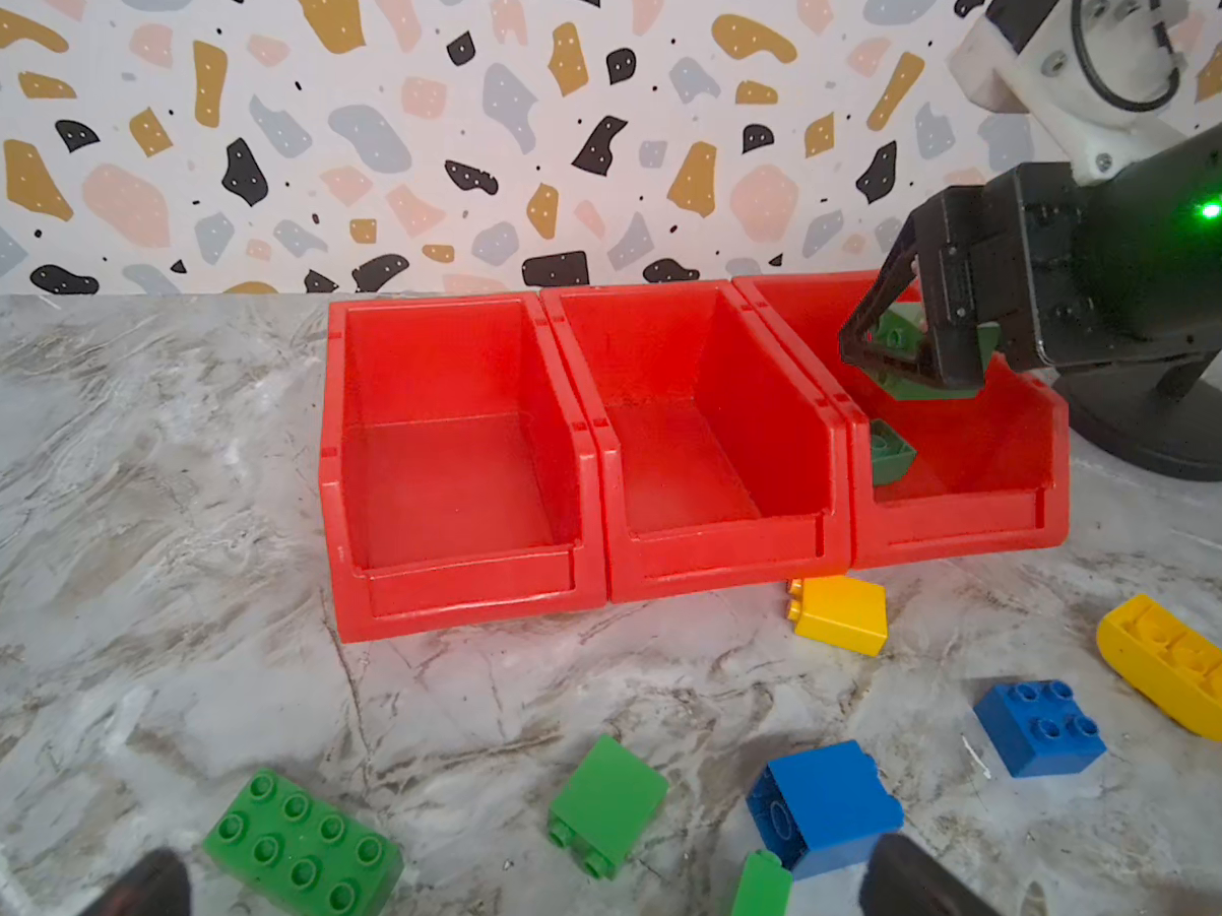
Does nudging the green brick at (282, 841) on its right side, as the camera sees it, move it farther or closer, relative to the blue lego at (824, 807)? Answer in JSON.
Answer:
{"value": "farther"}
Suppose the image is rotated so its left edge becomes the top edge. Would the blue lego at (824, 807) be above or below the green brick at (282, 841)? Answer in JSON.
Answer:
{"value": "below"}
